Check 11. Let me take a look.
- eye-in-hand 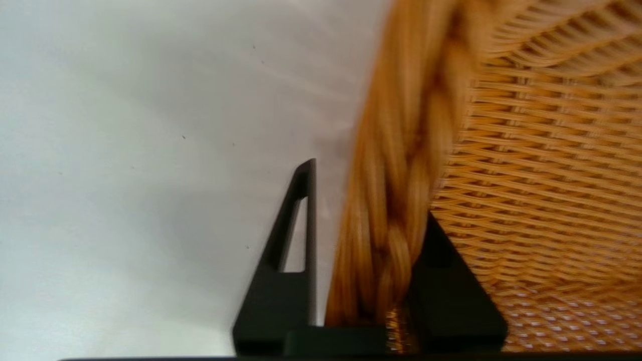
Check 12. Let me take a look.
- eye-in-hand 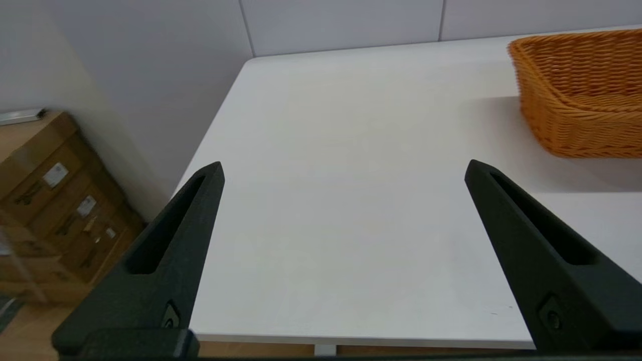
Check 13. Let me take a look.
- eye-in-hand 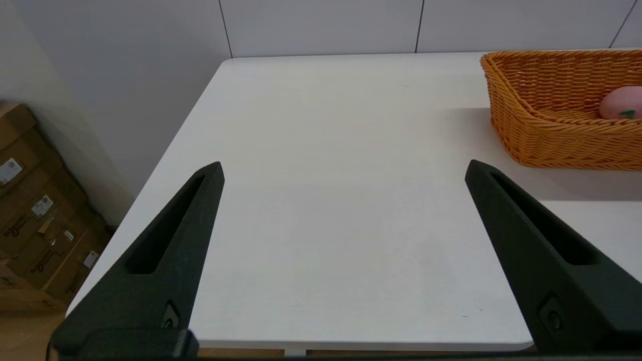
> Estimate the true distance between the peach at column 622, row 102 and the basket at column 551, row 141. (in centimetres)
17.7cm
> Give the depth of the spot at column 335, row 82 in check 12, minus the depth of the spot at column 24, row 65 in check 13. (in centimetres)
-11.6cm
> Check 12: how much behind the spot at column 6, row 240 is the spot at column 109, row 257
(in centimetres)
22.6cm
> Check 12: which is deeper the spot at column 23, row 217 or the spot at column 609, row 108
the spot at column 23, row 217
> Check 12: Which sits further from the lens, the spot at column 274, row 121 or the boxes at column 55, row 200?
the boxes at column 55, row 200
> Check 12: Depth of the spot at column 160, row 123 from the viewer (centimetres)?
81.9cm
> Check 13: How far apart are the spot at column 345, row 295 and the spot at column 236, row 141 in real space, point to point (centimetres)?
27.9cm
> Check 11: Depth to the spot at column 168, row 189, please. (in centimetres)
13.6cm
